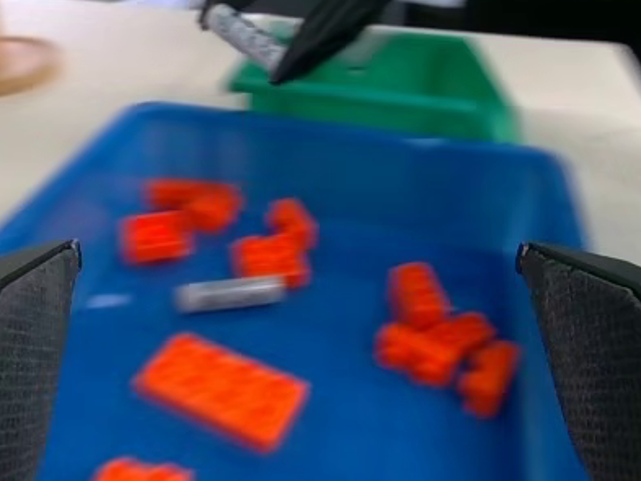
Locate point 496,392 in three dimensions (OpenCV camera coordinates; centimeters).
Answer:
(6.8, 5.9, 26.3)

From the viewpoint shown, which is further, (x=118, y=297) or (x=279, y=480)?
(x=118, y=297)

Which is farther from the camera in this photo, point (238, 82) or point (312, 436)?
point (238, 82)

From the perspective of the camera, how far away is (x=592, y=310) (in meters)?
0.087

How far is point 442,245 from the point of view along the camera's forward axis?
35.8cm

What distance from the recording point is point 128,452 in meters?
0.236

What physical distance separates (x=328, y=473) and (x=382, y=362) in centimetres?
6.2

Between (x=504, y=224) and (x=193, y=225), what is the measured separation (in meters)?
0.166

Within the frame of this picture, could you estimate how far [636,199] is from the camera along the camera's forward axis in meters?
0.437

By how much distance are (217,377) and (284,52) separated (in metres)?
0.149

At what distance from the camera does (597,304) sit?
0.086 metres

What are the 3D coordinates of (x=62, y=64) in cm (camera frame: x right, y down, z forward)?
(-24.2, -16.6, 57.4)

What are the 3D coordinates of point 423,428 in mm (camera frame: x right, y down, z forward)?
(39, 73, 259)

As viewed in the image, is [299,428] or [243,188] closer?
[299,428]

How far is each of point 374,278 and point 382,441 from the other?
0.326ft

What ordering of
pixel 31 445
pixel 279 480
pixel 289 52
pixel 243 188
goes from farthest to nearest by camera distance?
pixel 243 188 → pixel 289 52 → pixel 279 480 → pixel 31 445

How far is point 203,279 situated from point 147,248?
0.105ft

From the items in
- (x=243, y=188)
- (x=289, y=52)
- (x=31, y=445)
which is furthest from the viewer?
(x=243, y=188)

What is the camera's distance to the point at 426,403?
0.269 metres

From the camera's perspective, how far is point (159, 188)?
0.362 meters

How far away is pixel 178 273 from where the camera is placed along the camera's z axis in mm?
325

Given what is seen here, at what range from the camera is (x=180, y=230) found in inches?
13.06
